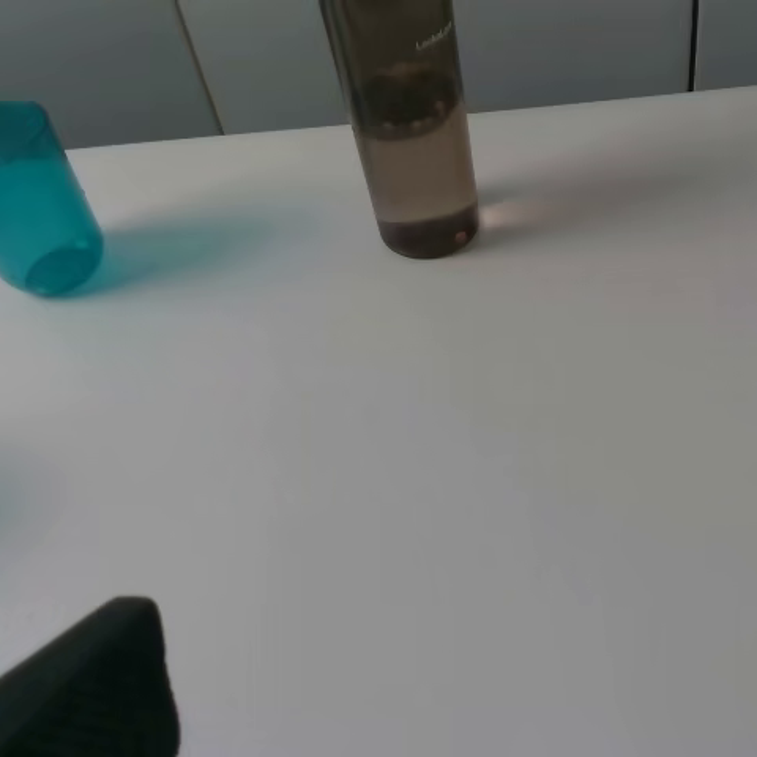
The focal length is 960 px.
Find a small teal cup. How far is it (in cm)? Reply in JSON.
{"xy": [49, 232], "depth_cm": 48.7}
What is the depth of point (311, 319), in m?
0.467
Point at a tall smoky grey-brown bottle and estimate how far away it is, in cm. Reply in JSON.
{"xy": [393, 46], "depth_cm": 41.2}
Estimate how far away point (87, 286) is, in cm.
50.4
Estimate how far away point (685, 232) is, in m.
0.489
